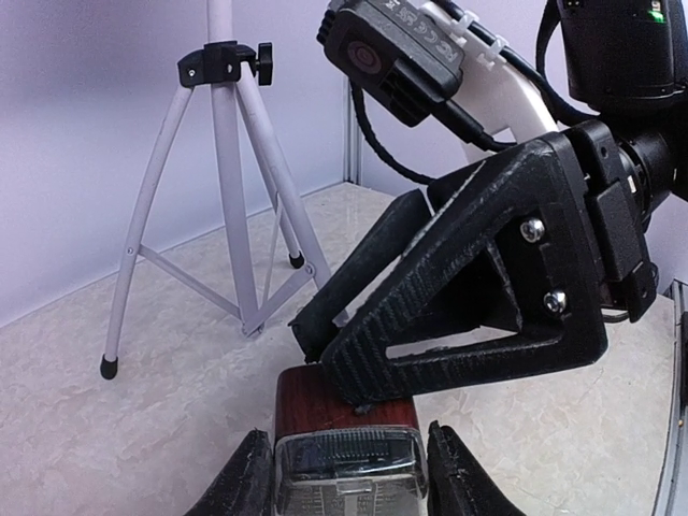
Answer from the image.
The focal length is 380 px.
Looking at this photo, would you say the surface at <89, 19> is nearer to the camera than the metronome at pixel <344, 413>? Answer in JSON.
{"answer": false}

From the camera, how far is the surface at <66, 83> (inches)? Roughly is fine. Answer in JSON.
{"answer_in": 15}

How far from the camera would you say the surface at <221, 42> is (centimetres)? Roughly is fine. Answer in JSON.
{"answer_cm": 23}

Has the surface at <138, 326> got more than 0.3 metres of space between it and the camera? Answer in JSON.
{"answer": true}

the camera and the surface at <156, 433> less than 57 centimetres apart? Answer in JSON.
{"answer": true}

